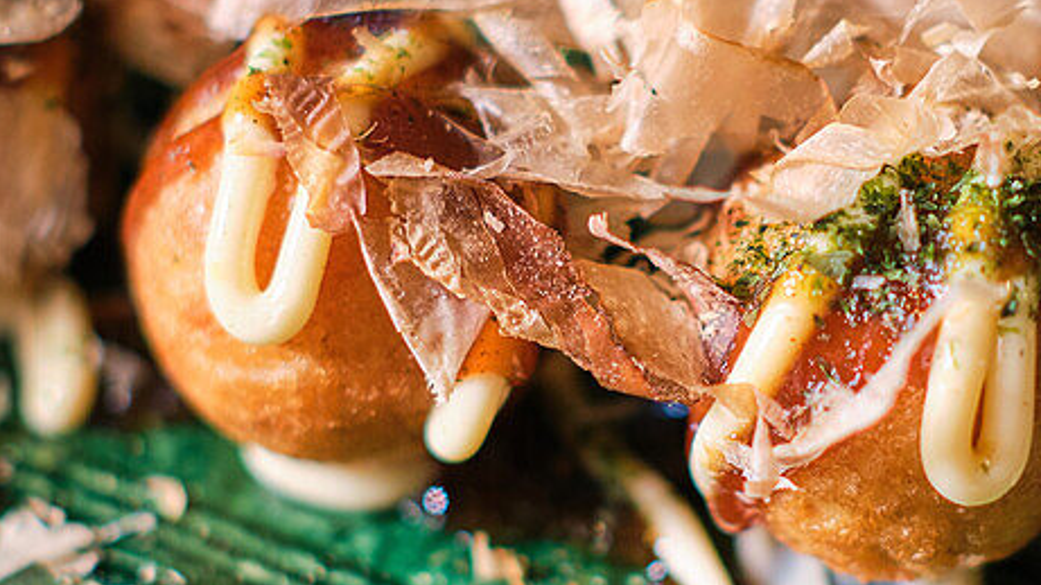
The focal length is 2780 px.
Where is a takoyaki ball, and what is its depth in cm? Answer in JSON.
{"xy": [283, 272], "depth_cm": 24.9}
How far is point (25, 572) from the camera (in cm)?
26.5
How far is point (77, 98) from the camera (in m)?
0.28
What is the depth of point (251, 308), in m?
0.25
